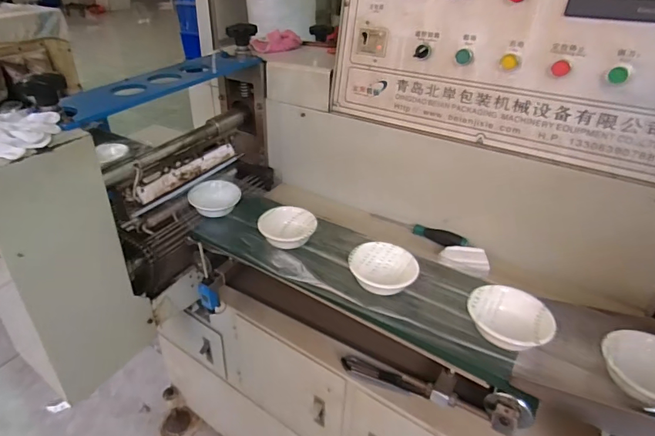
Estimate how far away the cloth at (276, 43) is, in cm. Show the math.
Opposite edges: (251, 46), (300, 37)
Physical span ≈ 13.0 cm
Span in the image = sqrt((300 - 251)^2 + (46 - 37)^2) = 50 px
Focal length ≈ 430 px
Depth = focal length * physical span / span in the image = 430 * 13.0 / 50 = 111.8 cm
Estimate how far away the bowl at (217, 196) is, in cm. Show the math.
Opposite edges: (187, 198), (241, 198)
Physical span ≈ 12.1 cm
Span in the image = 241 - 187 = 54 px
Depth = focal length * physical span / span in the image = 430 * 12.1 / 54 = 96.4 cm
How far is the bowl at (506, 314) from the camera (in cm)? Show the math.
Opposite edges: (467, 303), (556, 333)
Physical span ≈ 14.3 cm
Span in the image = sqrt((556 - 467)^2 + (333 - 303)^2) = 94 px
Depth = focal length * physical span / span in the image = 430 * 14.3 / 94 = 65.4 cm
